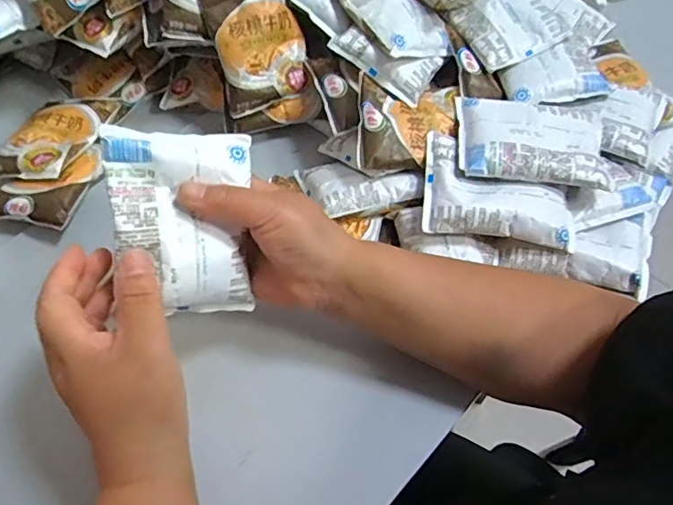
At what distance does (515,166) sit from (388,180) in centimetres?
10.7

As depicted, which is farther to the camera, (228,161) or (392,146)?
(392,146)

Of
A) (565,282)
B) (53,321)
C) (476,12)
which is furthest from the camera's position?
(476,12)

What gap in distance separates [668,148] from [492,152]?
0.690 feet

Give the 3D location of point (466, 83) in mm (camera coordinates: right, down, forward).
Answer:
(123, -160, 502)

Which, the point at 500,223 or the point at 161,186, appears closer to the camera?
the point at 161,186

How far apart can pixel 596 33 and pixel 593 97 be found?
127mm

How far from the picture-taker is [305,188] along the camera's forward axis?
494mm

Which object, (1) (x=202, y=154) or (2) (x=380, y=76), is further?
(2) (x=380, y=76)

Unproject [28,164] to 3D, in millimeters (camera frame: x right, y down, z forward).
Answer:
(-290, -83, 500)

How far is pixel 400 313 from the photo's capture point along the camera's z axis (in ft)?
1.192

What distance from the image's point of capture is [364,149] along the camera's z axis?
45.3 centimetres

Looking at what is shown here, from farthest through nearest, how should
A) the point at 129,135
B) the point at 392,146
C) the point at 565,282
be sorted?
the point at 392,146, the point at 565,282, the point at 129,135

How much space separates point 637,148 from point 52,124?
559mm

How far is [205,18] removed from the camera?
0.493 metres

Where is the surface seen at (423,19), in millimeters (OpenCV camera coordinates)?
(83, -221, 503)

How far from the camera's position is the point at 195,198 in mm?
345

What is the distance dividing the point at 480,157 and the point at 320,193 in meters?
0.139

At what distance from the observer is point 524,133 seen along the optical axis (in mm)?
450

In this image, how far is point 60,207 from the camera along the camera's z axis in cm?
47.8

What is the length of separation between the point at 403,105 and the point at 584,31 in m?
0.238

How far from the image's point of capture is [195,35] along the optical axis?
19.82 inches

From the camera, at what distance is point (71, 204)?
0.482 m
